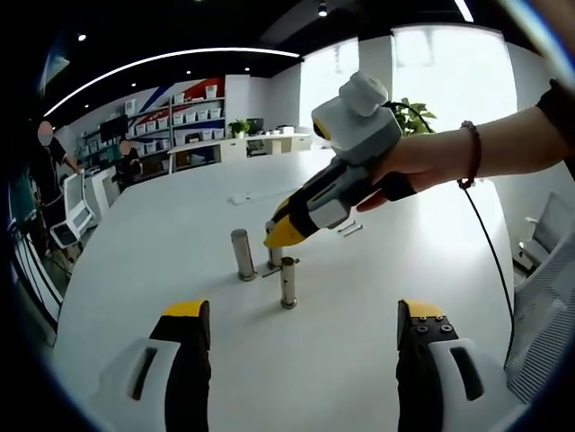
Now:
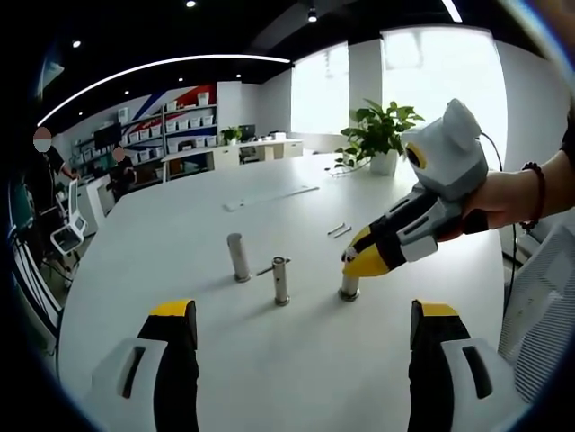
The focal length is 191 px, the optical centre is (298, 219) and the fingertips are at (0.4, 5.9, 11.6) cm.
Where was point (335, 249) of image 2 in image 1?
[344, 248]
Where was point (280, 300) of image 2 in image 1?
[287, 302]
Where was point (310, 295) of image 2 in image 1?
[317, 297]
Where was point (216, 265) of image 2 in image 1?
[219, 263]
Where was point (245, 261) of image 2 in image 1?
[250, 259]
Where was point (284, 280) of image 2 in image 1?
[292, 282]
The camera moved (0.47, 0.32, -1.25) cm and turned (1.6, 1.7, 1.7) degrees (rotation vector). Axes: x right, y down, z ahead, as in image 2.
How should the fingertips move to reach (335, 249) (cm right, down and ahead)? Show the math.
In image 1: (344, 248)
Lens distortion: small
Without the rotation = (344, 248) rotated by (-1.6, -1.7, -1.7) degrees = (339, 252)
Parallax in x = 339 - 335 = 4 px, too small to triangulate
Estimated depth ≈ 30.7 cm
Right of the camera ≈ 6.0 cm
Down from the camera ≈ 5.0 cm
From the fingertips = (right, down, depth) - fingertips = (6.0, 5.0, 30.7) - (0.4, 5.9, 11.6) = (5.6, -0.9, 19.1) cm
Is that point where the fingertips would close? no
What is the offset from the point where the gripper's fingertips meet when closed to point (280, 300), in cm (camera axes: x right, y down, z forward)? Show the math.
In image 1: (287, 302)
Lens distortion: small
Without the rotation = (287, 302) rotated by (-1.6, -1.7, -1.7) degrees = (284, 309)
Parallax in y = 309 - 300 = 9 px, too small to triangulate
Estimated depth ≈ 20.4 cm
Right of the camera ≈ -2.1 cm
Down from the camera ≈ 9.2 cm
From the fingertips = (right, down, depth) - fingertips = (-2.1, 9.2, 20.4) - (0.4, 5.9, 11.6) = (-2.5, 3.3, 8.8) cm
Is that point where the fingertips would close? no
